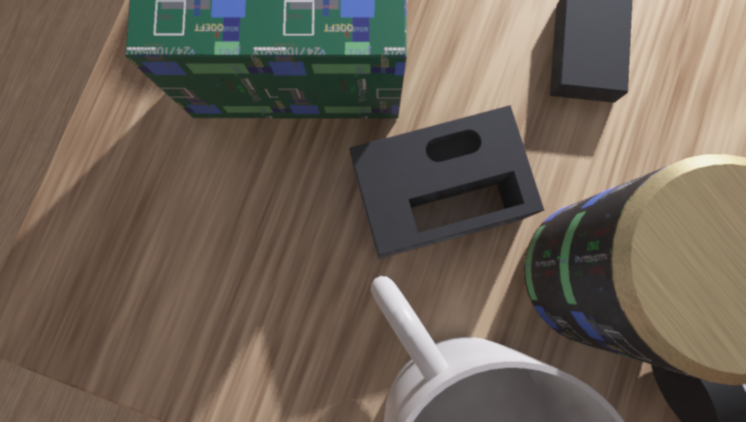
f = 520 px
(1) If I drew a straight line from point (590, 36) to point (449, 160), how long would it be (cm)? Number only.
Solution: 11
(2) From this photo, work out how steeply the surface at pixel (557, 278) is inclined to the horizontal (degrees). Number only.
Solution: 90
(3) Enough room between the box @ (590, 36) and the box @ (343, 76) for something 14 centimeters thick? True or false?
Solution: false
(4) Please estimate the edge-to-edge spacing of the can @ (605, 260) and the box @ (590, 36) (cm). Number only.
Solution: 6
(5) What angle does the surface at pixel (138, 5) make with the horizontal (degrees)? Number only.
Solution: 0
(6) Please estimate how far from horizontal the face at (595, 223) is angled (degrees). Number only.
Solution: 90
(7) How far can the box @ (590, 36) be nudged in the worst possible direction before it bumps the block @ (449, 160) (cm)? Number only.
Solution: 4
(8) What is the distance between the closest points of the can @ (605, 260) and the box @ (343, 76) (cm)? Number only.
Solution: 9
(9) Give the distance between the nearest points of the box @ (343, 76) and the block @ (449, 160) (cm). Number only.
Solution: 2
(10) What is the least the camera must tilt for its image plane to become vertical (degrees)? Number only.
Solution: 82
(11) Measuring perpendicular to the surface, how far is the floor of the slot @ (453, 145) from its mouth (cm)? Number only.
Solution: 1
